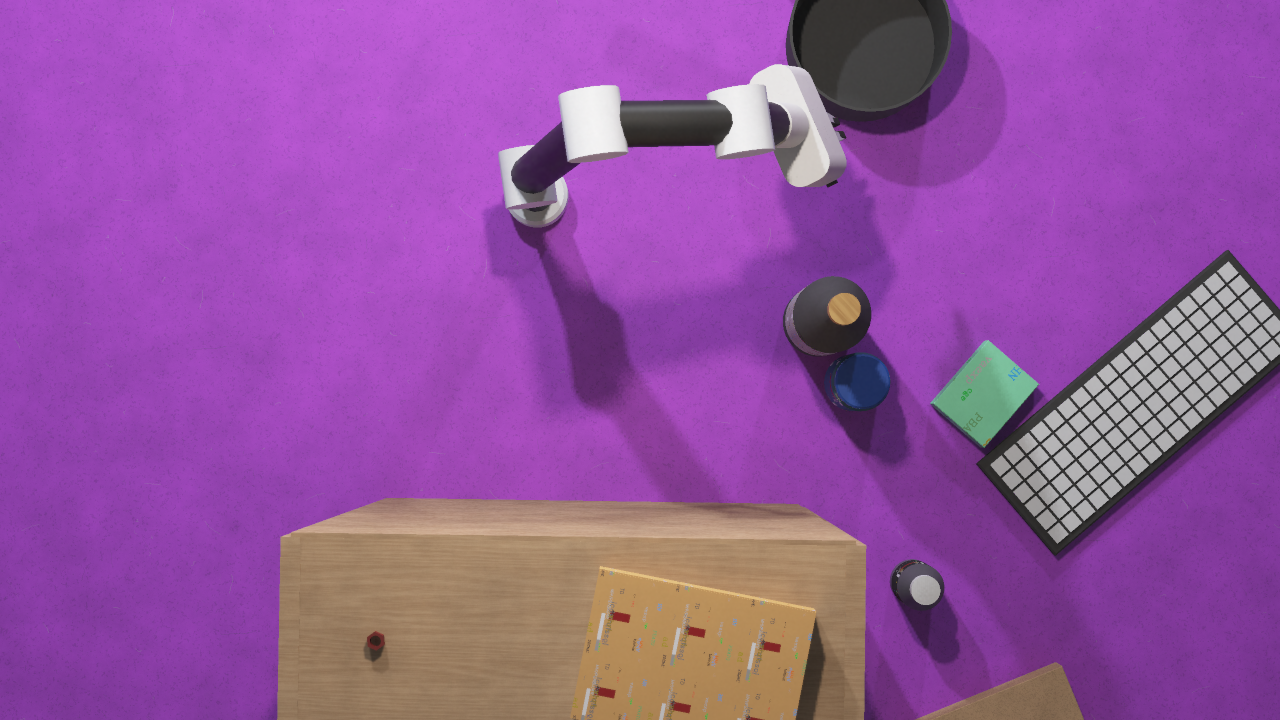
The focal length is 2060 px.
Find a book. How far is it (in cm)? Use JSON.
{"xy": [689, 653], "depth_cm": 160.2}
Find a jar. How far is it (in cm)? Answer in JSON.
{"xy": [857, 382], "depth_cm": 213.2}
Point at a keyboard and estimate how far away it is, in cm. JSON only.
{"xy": [1138, 403], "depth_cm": 222.7}
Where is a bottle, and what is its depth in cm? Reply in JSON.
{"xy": [917, 584], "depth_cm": 213.1}
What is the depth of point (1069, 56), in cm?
225.2
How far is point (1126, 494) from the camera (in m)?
2.229
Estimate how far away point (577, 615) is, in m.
1.629
